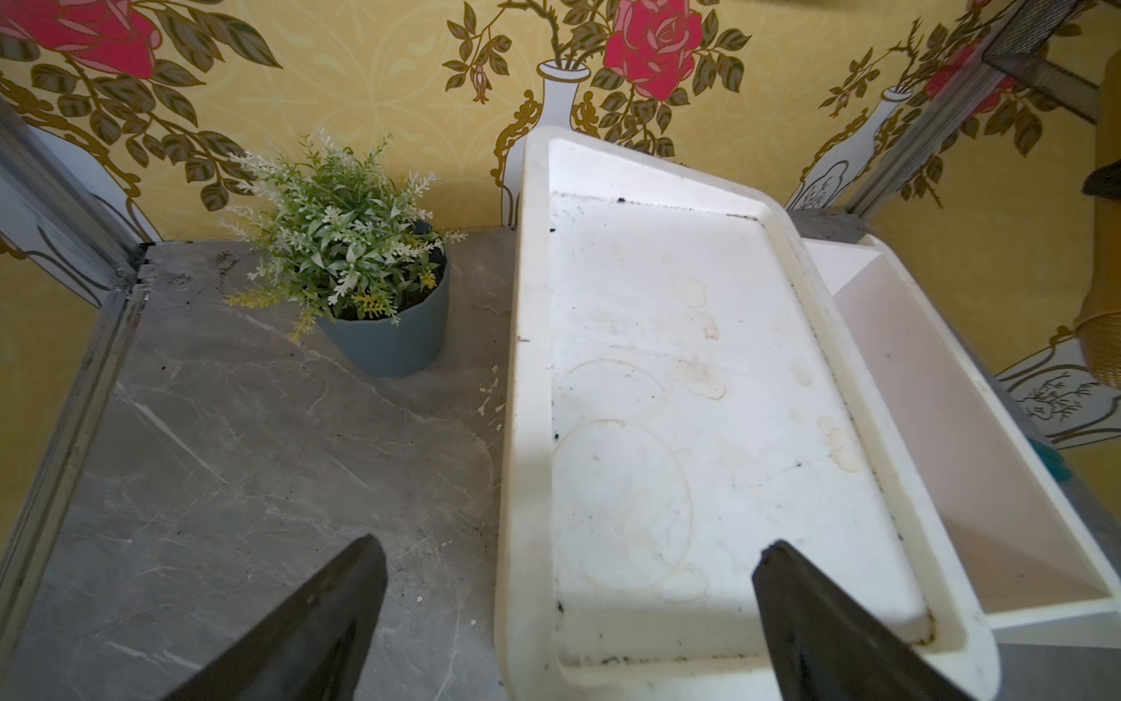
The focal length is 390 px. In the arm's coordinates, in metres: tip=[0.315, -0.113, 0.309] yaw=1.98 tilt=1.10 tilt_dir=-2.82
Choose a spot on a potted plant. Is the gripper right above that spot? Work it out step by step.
Potted plant: pixel (344, 217)
Where the gripper would land: (545, 579)
Error right in the picture ≈ -0.149 m
Error up in the picture ≈ 0.226 m
Picture right, in the arm's axes = (cos(yaw), sin(yaw)) = (cos(1.98), sin(1.98)) = (-0.398, 0.917)
Picture up, in the arm's axes = (-sin(yaw), cos(yaw)) = (-0.917, -0.398)
Move = error right × picture right + error up × picture up = -0.149 × (-0.398, 0.917) + 0.226 × (-0.917, -0.398) = (-0.148, -0.227) m
Goal = tip + move = (0.315, -0.113) + (-0.148, -0.227) = (0.167, -0.340) m
Length of the move = √((-0.148)² + (-0.227)²) = 0.271 m
Lined up (within 0.02 m)? 0.271 ≥ 0.02, so no
